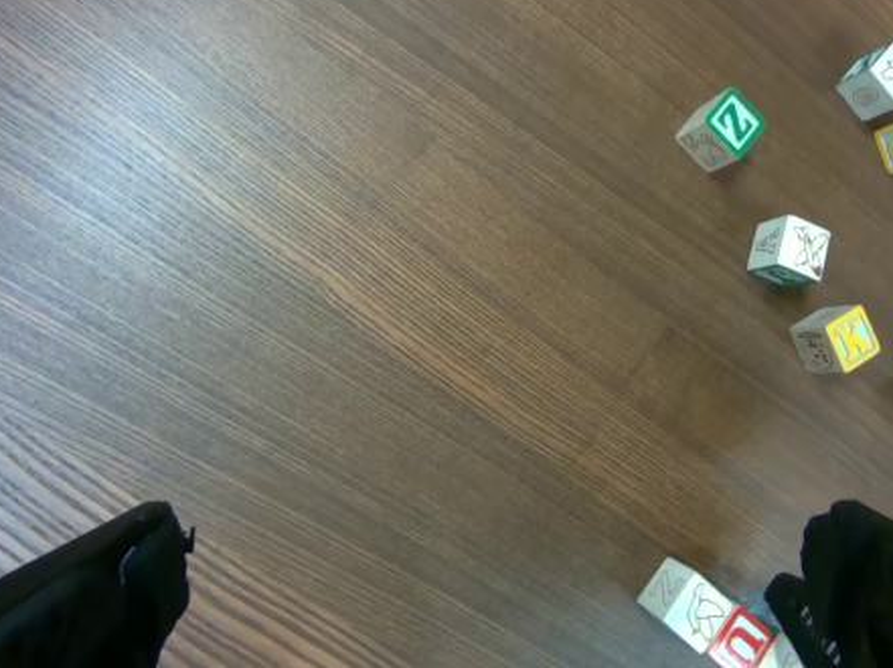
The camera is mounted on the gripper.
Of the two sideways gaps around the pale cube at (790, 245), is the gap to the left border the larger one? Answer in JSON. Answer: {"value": "yes"}
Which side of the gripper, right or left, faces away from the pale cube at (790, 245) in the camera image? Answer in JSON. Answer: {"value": "left"}
